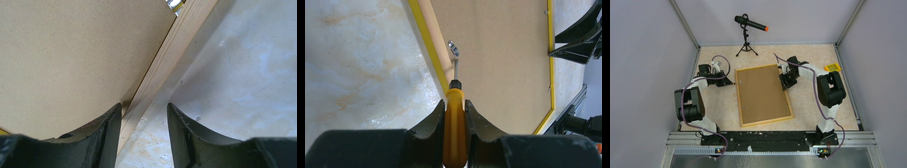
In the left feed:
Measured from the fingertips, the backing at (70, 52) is 0.08 meters away.
